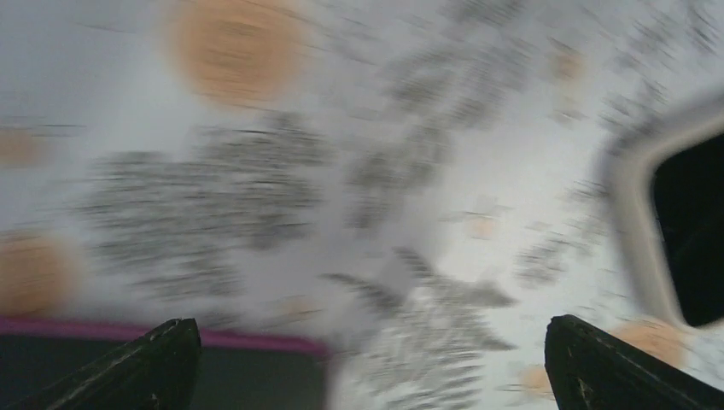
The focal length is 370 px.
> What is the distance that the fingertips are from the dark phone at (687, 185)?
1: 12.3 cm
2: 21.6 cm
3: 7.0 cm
1
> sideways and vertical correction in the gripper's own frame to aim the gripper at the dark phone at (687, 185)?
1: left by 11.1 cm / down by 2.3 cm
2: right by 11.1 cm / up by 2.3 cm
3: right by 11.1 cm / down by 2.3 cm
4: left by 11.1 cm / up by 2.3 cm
2
